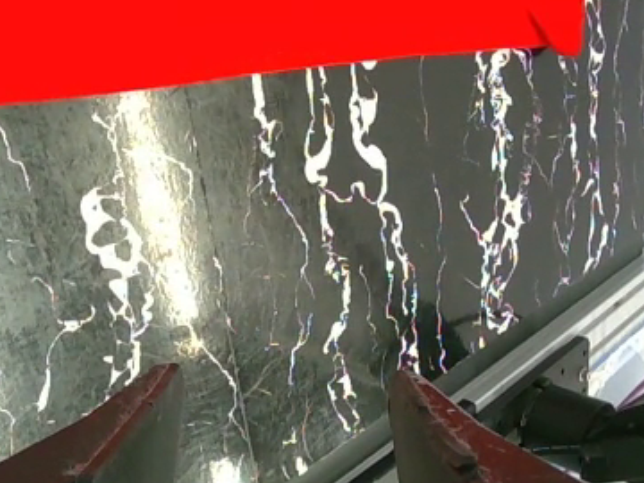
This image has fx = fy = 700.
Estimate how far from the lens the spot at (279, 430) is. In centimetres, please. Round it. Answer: approximately 40 cm
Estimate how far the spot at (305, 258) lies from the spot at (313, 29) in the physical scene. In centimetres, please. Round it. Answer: approximately 12 cm
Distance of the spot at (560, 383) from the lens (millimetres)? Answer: approximately 619 mm
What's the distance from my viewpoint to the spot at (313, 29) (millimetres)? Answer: approximately 365 mm
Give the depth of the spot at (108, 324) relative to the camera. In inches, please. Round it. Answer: approximately 12 in
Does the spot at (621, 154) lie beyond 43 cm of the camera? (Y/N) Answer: Y
